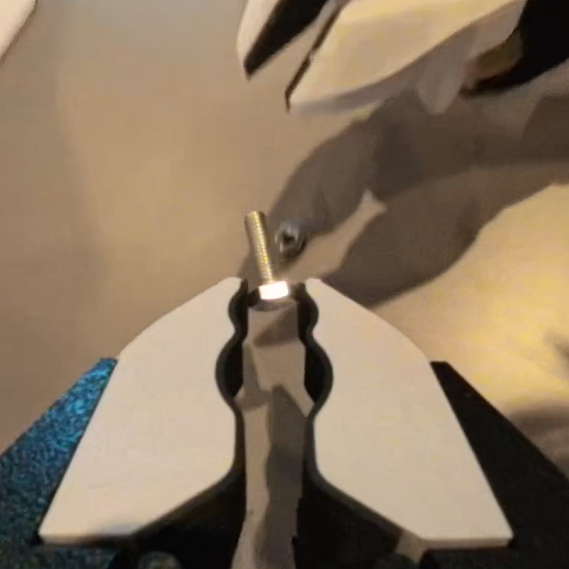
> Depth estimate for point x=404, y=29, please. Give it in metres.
roughly 0.108 metres
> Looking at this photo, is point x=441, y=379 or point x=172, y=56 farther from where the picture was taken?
point x=172, y=56
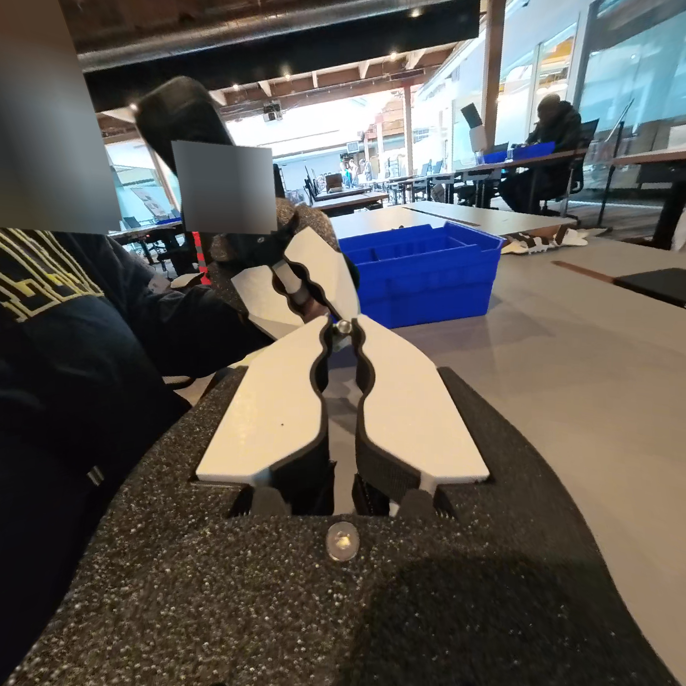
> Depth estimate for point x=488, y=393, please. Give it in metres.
roughly 0.271 metres
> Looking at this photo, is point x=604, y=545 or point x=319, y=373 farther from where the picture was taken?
point x=604, y=545
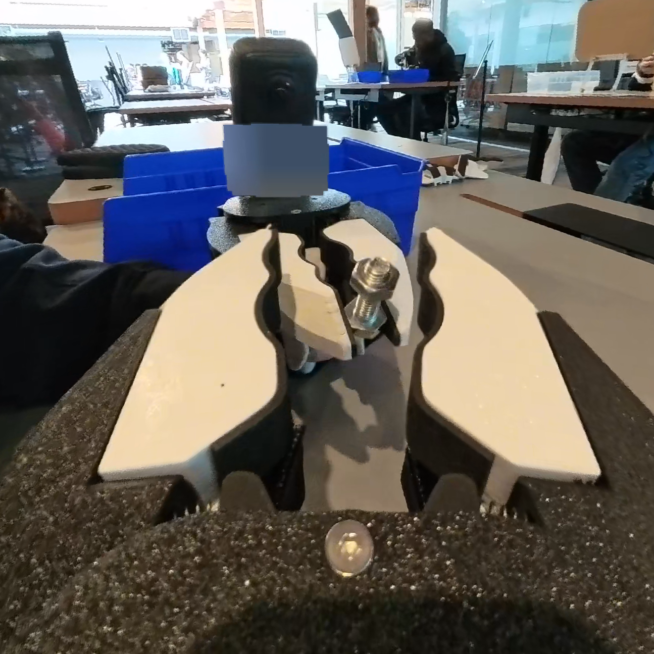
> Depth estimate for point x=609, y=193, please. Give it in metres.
roughly 1.743 metres
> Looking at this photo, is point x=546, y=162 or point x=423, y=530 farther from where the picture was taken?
point x=546, y=162
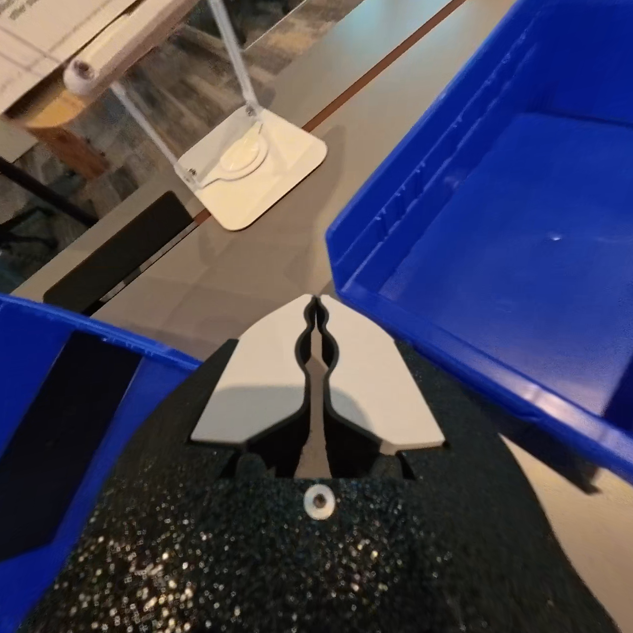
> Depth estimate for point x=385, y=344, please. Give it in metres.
roughly 0.095 metres
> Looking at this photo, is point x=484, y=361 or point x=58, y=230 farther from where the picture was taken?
point x=58, y=230
